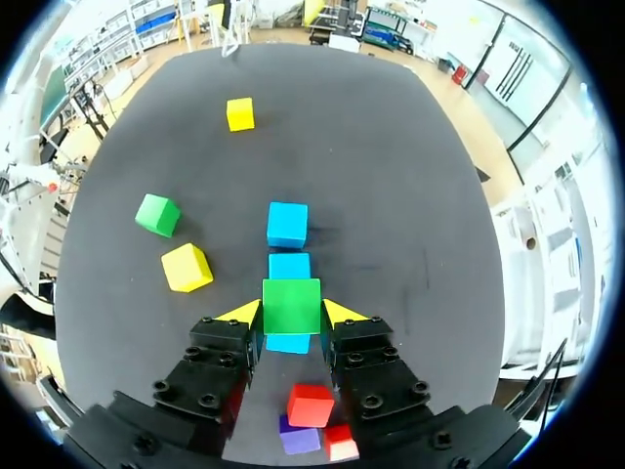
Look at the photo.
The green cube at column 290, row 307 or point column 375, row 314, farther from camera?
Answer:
Point column 375, row 314.
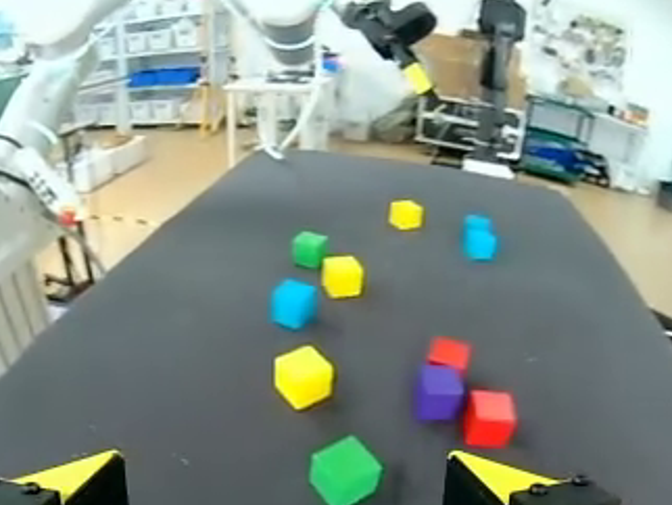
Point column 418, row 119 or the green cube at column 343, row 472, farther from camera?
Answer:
Point column 418, row 119.
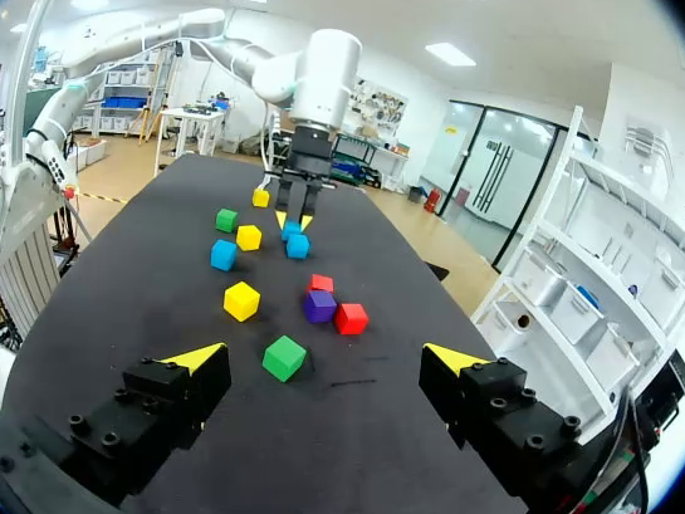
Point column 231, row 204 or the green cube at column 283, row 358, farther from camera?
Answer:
Point column 231, row 204.
